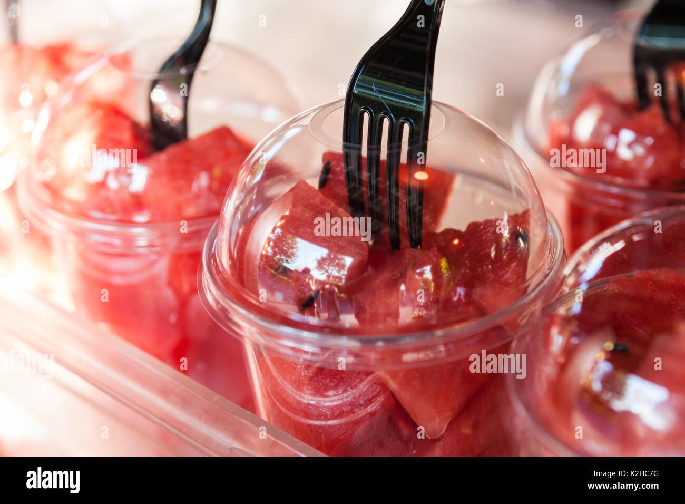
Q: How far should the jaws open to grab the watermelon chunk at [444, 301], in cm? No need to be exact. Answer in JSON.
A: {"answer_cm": 4}
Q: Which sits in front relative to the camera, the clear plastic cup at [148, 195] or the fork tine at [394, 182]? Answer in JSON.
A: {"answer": "fork tine"}
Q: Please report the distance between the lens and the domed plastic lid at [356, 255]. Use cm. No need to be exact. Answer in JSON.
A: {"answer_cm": 27}
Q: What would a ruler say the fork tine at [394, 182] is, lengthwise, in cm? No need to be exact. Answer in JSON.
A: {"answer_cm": 4}
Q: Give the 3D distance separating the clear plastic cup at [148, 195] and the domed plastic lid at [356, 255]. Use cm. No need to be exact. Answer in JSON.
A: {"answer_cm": 10}
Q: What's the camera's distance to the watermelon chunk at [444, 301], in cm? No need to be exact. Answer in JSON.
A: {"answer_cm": 27}
